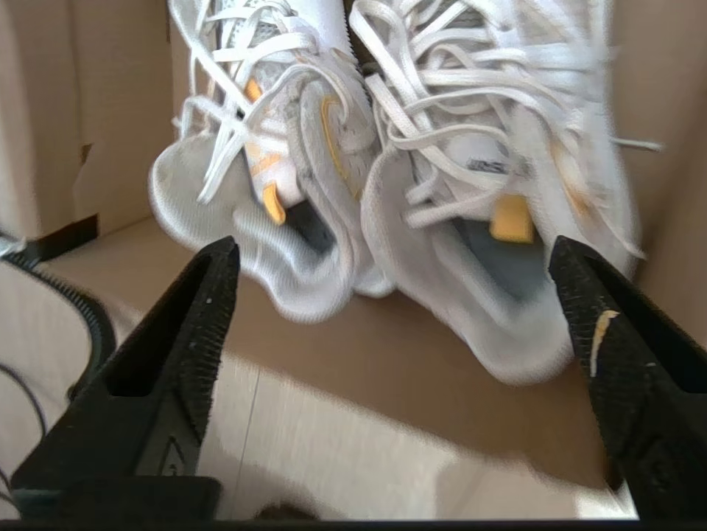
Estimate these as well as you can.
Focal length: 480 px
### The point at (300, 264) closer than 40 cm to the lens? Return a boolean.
true

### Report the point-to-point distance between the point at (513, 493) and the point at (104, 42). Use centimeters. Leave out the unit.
40.5

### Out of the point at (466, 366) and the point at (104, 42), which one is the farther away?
point at (104, 42)

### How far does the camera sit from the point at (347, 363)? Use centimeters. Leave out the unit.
23.2

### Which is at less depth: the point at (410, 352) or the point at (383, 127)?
point at (383, 127)

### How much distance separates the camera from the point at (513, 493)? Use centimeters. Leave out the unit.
34.0

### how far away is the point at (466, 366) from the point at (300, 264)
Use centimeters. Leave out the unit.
9.9

